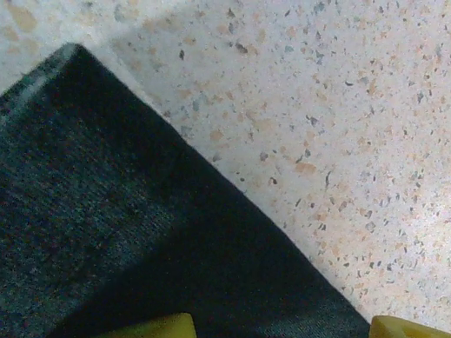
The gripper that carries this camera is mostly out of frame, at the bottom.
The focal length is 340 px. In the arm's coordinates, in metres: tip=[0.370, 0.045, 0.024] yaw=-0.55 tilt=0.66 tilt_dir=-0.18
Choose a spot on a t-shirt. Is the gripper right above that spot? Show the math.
T-shirt: pixel (101, 217)
Going straight down, the gripper lands at: (253, 311)
Offset right in the picture ≈ -0.039 m
Offset up in the picture ≈ 0.036 m
Picture right, in the arm's axes = (cos(yaw), sin(yaw)) = (cos(-0.55), sin(-0.55)) = (0.853, -0.523)
Picture up, in the arm's axes = (-sin(yaw), cos(yaw)) = (0.523, 0.853)
Move = offset right × picture right + offset up × picture up = -0.039 × (0.853, -0.523) + 0.036 × (0.523, 0.853) = (-0.014, 0.051) m
New position = tip + move = (0.370, 0.045) + (-0.014, 0.051) = (0.356, 0.096) m
Length of the move = √((-0.014)² + 0.051²) = 0.053 m
Lined up (within 0.02 m)? 0.053 ≥ 0.02, so no
